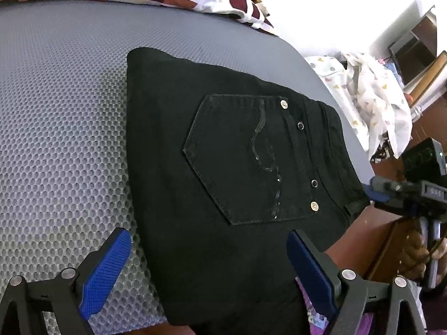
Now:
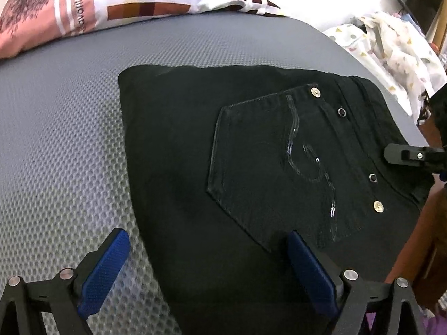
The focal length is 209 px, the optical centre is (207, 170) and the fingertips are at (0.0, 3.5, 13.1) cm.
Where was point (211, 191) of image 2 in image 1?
[185, 152]
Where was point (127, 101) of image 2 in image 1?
[134, 77]
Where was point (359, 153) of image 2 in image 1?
[307, 161]
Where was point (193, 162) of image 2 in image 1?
[176, 129]
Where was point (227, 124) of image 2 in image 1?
[208, 107]
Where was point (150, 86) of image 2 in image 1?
[154, 67]
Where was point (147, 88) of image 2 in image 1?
[151, 68]
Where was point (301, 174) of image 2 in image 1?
[259, 160]
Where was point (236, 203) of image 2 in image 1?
[203, 167]
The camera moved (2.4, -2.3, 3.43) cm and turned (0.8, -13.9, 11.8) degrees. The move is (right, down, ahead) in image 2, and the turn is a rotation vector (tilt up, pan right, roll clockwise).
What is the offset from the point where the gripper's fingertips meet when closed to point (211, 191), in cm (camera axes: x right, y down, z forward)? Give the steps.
In image 1: (185, 152)
Lens distortion: small
Without the rotation = (185, 152) rotated by (-0.8, 13.9, -11.8) degrees = (233, 155)
Disparity in y = 155 − 191 = -36 px
Pixels from centre = 155 − 170 = -15 px
Depth = (focal length × move down − pixels from centre × move ahead) ÷ disparity = (209 × (-2.3) − (-15) × 3.43) ÷ (-36) = (-480.7 − (-51.45)) ÷ (-36) = -429.25 ÷ (-36) = 11.9 cm
Right of the camera = (x − centre x) × depth ÷ focal length = (211 − 207) × 11.9 ÷ 209 = 0.2 cm
Down from the camera = (y − centre y) × depth ÷ focal length = (191 − 170) × 11.9 ÷ 209 = 1.2 cm
From the fingertips = (right, down, depth) − fingertips = (0.2, 1.2, 11.9) − (0.0, 3.5, 13.1) = (0.2, -2.3, -1.2) cm
Would the fingertips close on that exact spot? no
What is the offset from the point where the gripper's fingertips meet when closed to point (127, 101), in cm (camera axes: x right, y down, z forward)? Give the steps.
In image 1: (134, 77)
Lens distortion: too large to triangulate
Depth ≈ 14.9 cm
Right of the camera ≈ -6.3 cm
Down from the camera ≈ -5.4 cm
From the fingertips = (right, down, depth) − fingertips = (-6.3, -5.4, 14.9) − (0.0, 3.5, 13.1) = (-6.3, -8.9, 1.8) cm
Would the fingertips close on that exact spot? no
